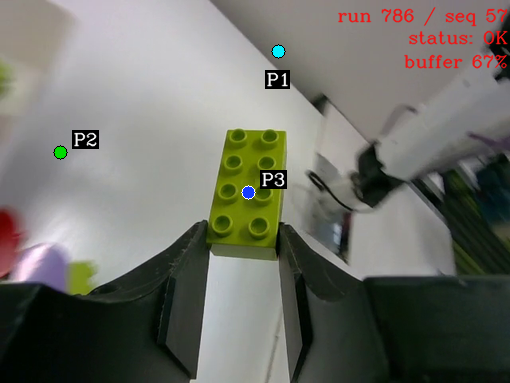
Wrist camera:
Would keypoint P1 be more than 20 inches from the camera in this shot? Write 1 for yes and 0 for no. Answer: 1
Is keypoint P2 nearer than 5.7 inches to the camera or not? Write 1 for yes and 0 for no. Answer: 0
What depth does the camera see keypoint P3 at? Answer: 5.6 inches
